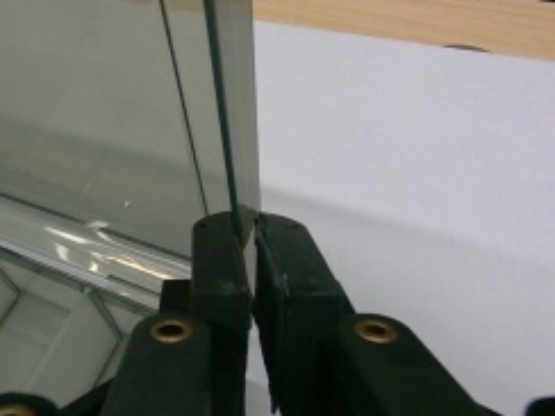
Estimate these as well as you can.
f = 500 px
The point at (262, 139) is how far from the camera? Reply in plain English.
The point at (262, 139) sits about 243 mm away.
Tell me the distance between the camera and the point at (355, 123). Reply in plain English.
About 248 mm from the camera.
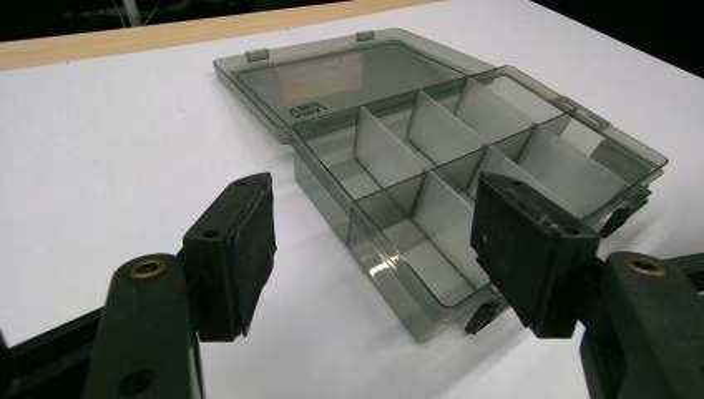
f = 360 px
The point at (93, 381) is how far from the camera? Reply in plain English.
The point at (93, 381) sits about 48 mm away.
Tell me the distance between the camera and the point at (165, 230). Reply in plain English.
About 195 mm from the camera.
